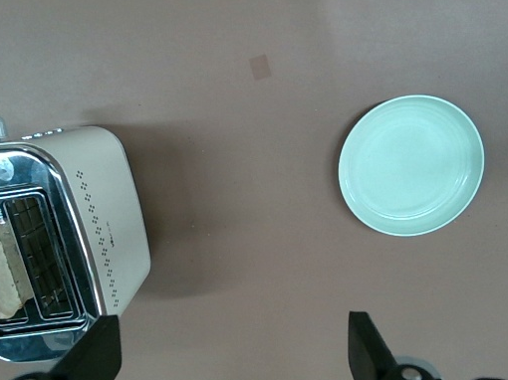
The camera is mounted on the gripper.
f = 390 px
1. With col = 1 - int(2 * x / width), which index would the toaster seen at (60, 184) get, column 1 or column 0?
column 1
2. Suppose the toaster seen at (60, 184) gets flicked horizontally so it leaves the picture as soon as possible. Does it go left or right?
left
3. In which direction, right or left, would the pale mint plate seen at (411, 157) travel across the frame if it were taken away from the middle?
right
